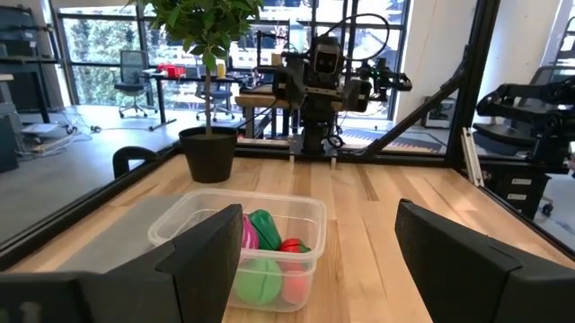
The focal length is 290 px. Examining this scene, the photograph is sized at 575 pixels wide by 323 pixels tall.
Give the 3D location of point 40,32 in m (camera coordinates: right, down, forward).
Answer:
(-3.245, -1.724, 3.754)

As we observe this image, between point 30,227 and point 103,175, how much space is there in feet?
8.81

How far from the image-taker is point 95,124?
442.4 centimetres

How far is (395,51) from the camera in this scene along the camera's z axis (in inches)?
156.10

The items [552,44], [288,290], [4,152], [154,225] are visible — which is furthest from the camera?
[552,44]

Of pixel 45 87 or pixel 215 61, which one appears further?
pixel 45 87

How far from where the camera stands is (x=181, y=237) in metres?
0.08

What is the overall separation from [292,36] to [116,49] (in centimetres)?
256.3

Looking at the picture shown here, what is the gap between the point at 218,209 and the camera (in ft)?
1.25

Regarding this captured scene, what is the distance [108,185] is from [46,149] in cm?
374.6

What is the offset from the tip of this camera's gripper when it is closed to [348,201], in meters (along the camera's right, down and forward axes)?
(0.100, 0.050, 0.445)

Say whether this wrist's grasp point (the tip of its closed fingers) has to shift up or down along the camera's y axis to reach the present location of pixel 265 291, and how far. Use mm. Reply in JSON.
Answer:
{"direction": "down", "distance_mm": 103}

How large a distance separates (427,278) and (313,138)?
671mm

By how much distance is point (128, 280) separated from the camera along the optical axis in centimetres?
4.6

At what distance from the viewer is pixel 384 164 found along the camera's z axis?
761 millimetres

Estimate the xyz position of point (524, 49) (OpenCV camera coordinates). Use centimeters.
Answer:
(282.2, -139.2, 347.4)

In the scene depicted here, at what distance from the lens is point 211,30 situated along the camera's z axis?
51.5 centimetres

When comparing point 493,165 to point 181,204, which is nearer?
point 181,204

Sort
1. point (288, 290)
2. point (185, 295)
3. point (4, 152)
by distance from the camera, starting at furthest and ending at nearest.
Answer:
point (4, 152)
point (288, 290)
point (185, 295)

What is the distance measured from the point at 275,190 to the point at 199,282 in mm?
518

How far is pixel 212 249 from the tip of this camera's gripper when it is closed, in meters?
0.04

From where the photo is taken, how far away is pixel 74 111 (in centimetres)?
450.8

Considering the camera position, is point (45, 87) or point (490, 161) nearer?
point (490, 161)

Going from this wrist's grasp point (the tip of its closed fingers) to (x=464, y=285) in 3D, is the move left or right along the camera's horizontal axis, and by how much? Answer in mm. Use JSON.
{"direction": "right", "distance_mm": 32}

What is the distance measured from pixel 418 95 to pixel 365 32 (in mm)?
1134

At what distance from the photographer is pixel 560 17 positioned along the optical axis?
3.35m

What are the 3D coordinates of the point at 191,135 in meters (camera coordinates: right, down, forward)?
(-0.213, -0.065, 0.630)
